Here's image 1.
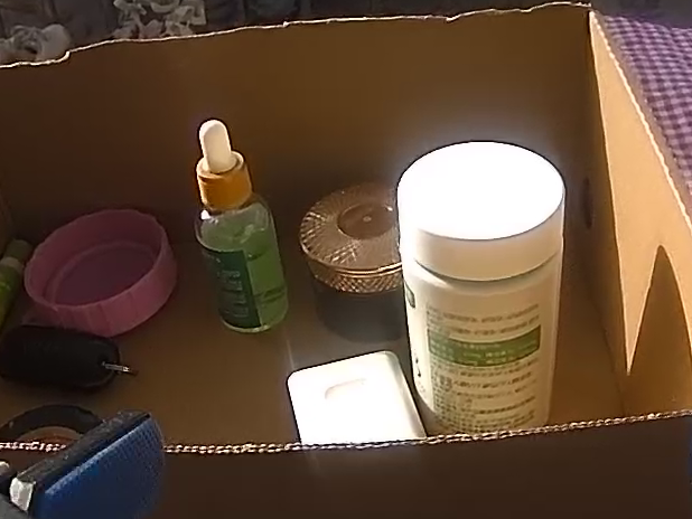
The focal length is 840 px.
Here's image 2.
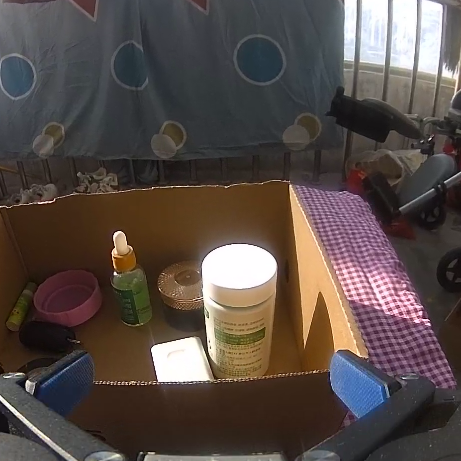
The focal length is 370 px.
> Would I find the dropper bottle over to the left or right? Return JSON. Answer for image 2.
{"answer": "left"}
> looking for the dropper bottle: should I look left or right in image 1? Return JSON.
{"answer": "left"}
